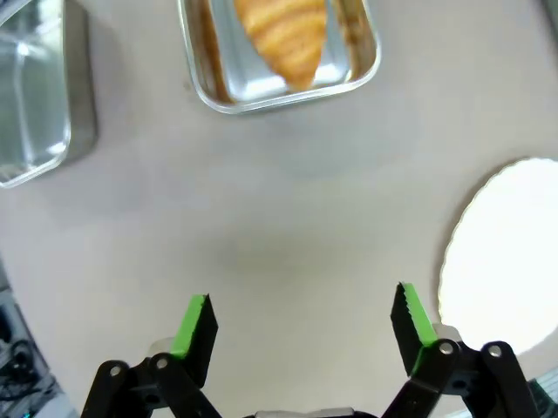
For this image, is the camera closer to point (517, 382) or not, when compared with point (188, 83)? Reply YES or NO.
YES
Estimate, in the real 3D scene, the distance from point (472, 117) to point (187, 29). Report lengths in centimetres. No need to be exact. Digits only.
25
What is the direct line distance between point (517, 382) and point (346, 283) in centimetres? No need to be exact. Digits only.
20
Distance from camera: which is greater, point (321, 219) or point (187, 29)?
point (321, 219)
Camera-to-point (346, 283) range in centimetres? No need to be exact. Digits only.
27
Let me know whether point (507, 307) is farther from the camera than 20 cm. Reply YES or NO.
YES
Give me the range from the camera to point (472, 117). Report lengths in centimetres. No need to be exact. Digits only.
24
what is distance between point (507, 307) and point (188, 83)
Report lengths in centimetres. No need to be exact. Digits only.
38
